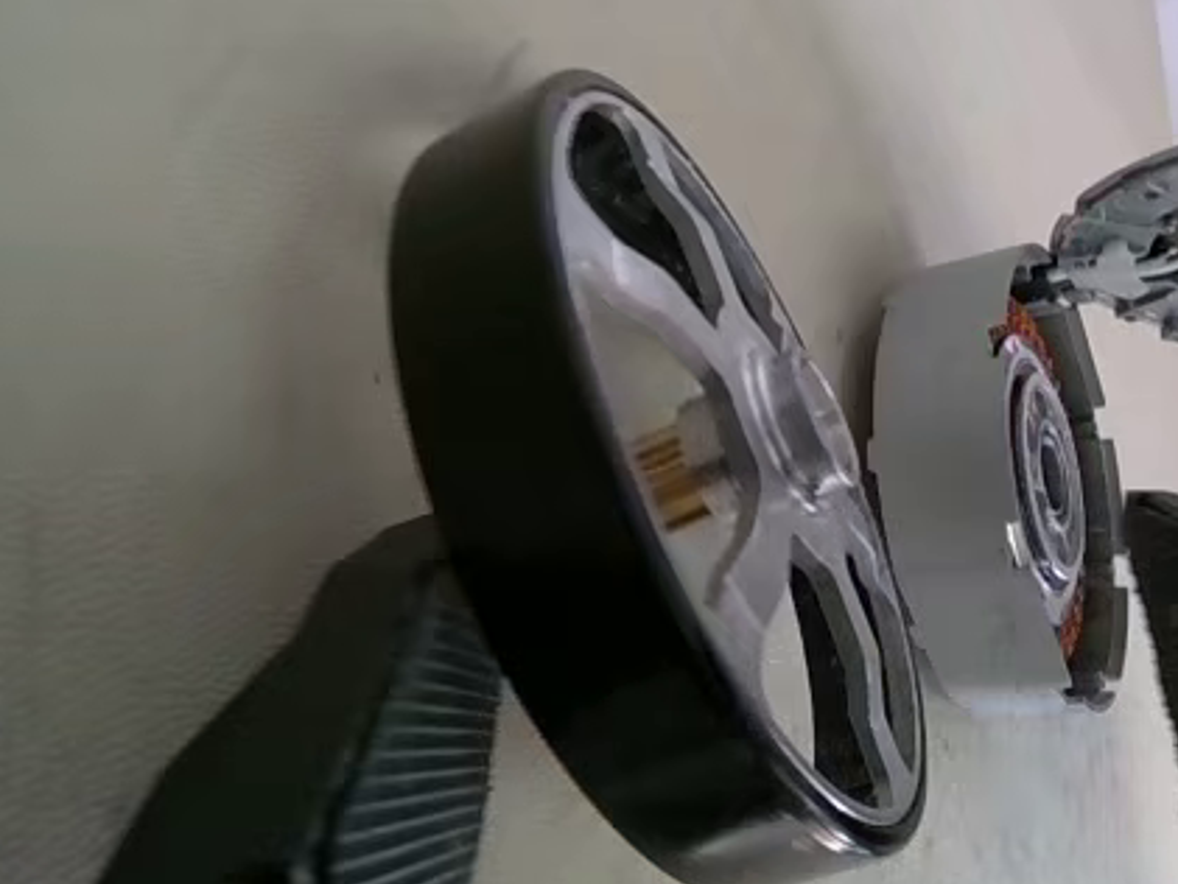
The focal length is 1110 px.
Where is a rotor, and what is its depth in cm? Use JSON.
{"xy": [650, 566], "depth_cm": 7.4}
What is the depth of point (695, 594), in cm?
7.8
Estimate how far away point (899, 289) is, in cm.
22.3
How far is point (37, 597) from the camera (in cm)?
7.7
